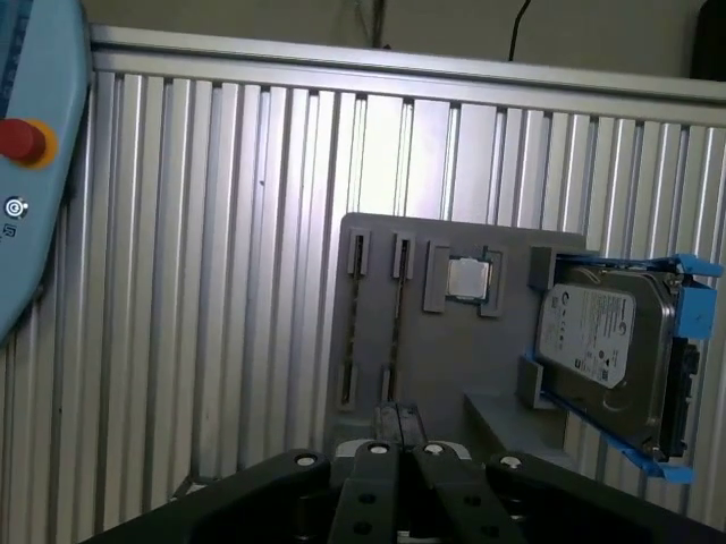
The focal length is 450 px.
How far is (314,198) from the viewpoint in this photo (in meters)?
0.37

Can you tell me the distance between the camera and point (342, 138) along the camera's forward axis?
1.220ft

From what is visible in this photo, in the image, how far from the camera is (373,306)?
0.37 m

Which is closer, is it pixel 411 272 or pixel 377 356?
pixel 411 272

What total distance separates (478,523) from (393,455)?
0.106ft

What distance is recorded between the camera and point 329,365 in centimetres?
37.7

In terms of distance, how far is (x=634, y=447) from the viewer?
0.25 m

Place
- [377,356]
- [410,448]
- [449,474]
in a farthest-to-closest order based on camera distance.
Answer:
[377,356]
[410,448]
[449,474]

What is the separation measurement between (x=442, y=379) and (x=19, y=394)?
1.181 ft

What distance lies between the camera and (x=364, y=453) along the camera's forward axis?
0.357ft

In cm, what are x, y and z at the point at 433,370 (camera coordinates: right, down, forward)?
(5.9, 7.8, 37.8)

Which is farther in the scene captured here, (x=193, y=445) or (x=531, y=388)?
(x=193, y=445)

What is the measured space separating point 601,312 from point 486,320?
104mm

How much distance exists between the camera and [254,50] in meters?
0.36

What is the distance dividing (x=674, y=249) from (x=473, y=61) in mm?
237

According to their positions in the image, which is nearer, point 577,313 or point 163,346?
point 577,313

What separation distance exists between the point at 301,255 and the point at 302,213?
0.116ft

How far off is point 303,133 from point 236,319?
165mm

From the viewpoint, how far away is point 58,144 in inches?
13.26

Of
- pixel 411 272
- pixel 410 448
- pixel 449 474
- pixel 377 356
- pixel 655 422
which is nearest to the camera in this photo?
pixel 449 474

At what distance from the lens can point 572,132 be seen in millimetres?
376

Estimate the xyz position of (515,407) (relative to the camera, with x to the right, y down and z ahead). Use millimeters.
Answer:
(129, 111, 381)

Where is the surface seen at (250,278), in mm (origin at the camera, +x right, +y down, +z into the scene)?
(-96, 1, 379)
